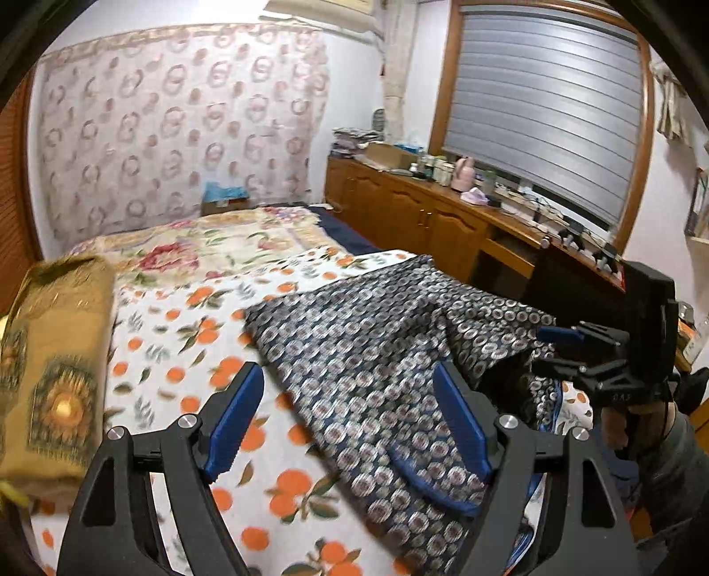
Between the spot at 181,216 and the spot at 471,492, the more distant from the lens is the spot at 181,216.
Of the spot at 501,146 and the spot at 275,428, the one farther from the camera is the spot at 501,146.
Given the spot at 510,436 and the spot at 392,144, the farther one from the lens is the spot at 392,144.
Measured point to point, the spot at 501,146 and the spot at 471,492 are 1882 millimeters apart.
